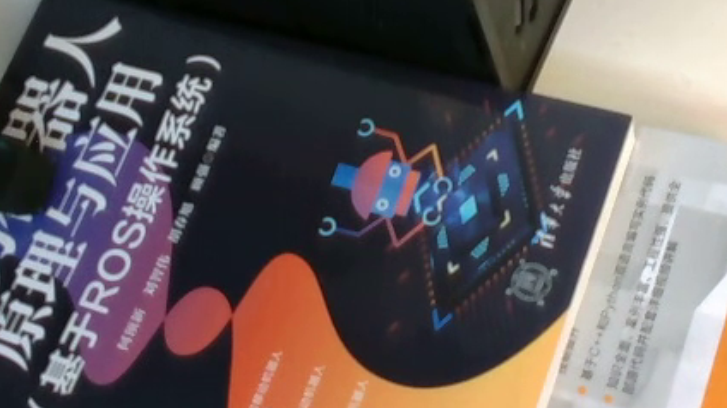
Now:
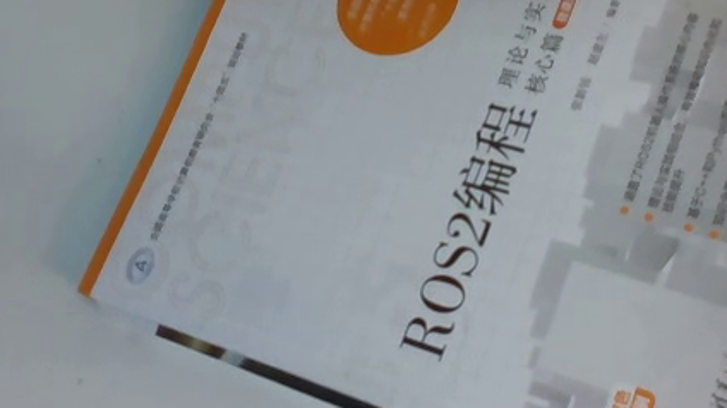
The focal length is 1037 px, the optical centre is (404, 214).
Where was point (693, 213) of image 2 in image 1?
[587, 375]
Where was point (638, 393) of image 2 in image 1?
out of view
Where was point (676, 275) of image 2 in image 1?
out of view
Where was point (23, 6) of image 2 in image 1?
out of view
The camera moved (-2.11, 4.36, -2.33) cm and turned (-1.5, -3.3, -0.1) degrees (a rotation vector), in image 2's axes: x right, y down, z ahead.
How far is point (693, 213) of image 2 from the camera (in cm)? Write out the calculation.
Same point in image 1: (587, 375)
Lens distortion: small
With the camera's turn undone = (587, 375) rotated by (1.5, 3.3, 0.1) degrees = (648, 349)
Parallax in y = 349 - 213 = 136 px
Pixels from centre = 349 - 214 = 135 px
Depth = (focal length * move down - pixels from centre * move ahead) / parallax = (1037 * 4.36 - 135 * (-2.33)) / 136 = (4521.32 - (-314.55)) / 136 = 4835.87 / 136 = 35.6 cm
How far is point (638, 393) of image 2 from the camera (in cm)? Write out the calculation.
Same point in image 1: out of view, so can't triangulate
Estimated depth: about 34.4 cm
